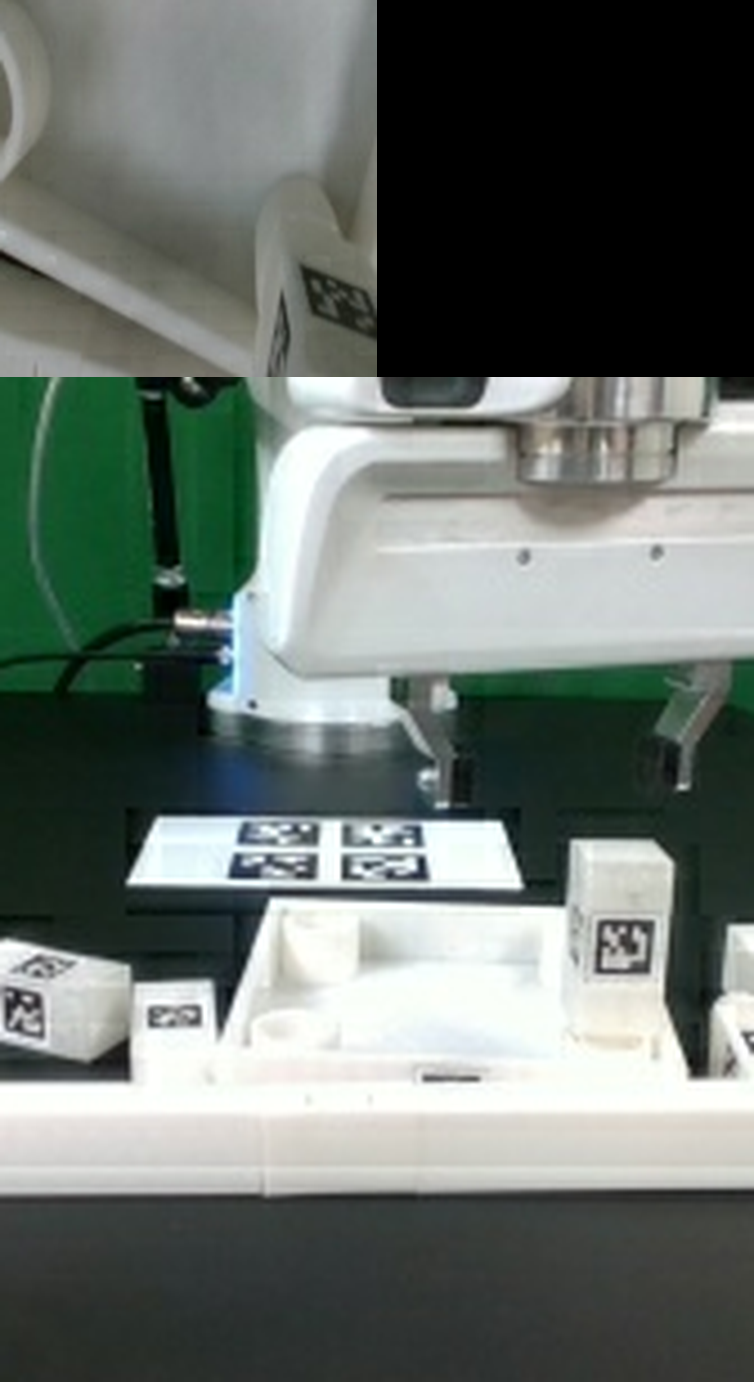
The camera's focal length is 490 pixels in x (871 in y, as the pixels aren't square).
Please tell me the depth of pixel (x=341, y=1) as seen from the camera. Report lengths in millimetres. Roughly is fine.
175
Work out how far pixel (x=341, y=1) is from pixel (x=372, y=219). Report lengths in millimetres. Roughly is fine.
46
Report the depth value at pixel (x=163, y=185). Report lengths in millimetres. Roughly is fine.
191
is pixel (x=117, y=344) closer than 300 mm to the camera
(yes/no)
Yes
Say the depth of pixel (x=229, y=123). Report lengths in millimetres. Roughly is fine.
186
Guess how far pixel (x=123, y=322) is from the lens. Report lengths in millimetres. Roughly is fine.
190
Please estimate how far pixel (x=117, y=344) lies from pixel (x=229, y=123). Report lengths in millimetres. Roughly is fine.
62
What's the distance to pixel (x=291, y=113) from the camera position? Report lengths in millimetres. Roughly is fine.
183
